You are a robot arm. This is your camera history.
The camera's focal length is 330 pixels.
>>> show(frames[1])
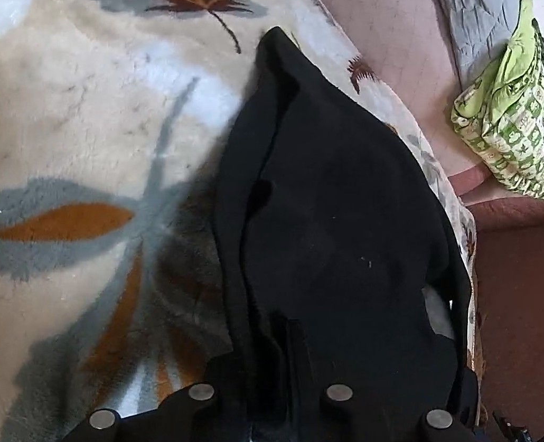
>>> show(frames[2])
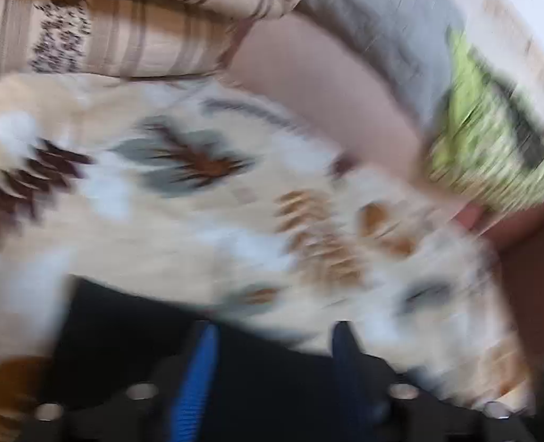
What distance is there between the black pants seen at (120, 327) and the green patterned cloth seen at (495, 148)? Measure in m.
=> 0.711 m or so.
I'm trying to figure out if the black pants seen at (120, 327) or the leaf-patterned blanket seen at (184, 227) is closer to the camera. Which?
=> The black pants is closer.
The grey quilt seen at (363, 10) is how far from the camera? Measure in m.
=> It's 0.488 m away.
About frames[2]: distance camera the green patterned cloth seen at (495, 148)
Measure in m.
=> Approximately 0.553 m.
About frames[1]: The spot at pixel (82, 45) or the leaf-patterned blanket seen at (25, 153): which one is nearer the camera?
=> Looks like the leaf-patterned blanket seen at (25, 153).
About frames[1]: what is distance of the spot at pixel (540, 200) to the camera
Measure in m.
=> Roughly 0.614 m.
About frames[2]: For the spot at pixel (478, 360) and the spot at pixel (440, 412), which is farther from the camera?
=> The spot at pixel (478, 360) is more distant.
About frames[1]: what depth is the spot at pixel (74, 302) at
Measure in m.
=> Close to 0.087 m.
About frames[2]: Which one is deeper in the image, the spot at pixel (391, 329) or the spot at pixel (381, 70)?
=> The spot at pixel (381, 70) is farther.
